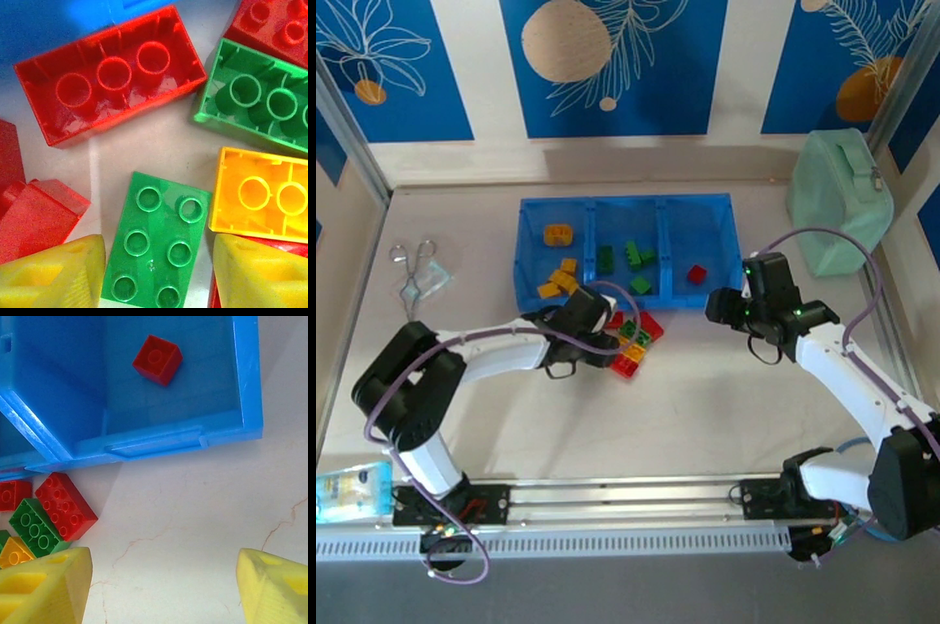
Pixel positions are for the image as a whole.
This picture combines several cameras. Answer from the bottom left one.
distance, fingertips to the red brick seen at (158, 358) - 0.188 m.
